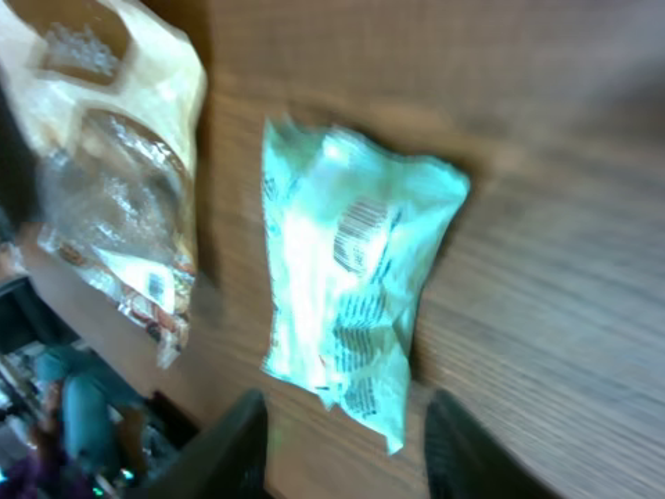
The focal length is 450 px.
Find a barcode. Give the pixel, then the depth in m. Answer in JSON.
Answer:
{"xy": [355, 236], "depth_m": 0.143}

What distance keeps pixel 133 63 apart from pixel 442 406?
0.679 feet

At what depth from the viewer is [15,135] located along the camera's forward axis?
17.02 inches

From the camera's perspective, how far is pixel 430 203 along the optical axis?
14.0 cm

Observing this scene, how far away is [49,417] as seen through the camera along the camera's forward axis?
201.7 centimetres

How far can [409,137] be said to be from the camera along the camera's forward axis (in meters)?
0.153

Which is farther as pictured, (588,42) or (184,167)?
(184,167)

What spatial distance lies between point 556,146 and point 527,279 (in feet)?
0.147

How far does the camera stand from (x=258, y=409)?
87 millimetres

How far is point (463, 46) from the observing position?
0.421ft

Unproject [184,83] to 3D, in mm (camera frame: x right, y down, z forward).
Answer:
(-67, -76, 206)

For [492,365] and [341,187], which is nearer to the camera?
[341,187]

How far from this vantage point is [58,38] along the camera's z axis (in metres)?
0.226

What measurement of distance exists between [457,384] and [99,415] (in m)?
1.905

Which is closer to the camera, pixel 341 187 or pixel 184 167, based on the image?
pixel 341 187

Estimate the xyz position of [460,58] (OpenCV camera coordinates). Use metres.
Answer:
(0.038, -0.056, 0.130)

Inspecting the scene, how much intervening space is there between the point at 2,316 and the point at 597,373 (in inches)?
159.12

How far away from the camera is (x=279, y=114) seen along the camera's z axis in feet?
0.626
